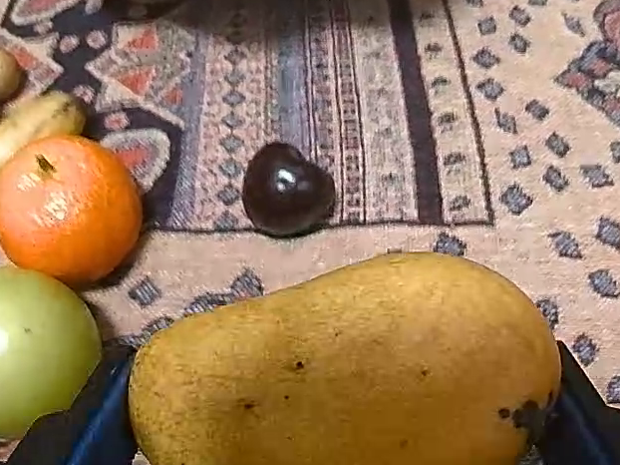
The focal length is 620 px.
Rotate this picture by 180°. Which side is the green round fruit at pixel (18, 337) on relative to the dark cherry-like fruit at pixel (289, 194), right or left?
(A) right
(B) left
A
If the green round fruit at pixel (18, 337) were pushed directly away from the dark cherry-like fruit at pixel (289, 194), would it move to the left or right in the image?
(A) right
(B) left
B
Trimming the image from the bottom edge upward, which of the dark cherry-like fruit at pixel (289, 194) or the green round fruit at pixel (18, 337) stays visible longer?
(A) the green round fruit
(B) the dark cherry-like fruit
B
